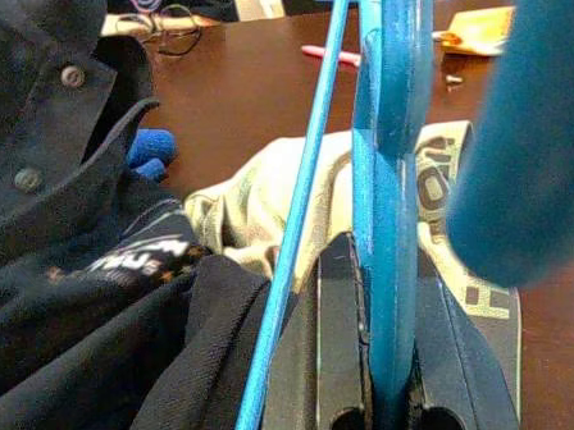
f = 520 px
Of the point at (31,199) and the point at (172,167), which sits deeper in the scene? the point at (172,167)
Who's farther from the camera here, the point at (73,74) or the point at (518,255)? the point at (73,74)
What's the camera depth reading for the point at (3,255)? 222 millimetres
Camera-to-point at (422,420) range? 66 millimetres
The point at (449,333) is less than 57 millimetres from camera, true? no
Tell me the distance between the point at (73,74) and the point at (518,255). 243 millimetres
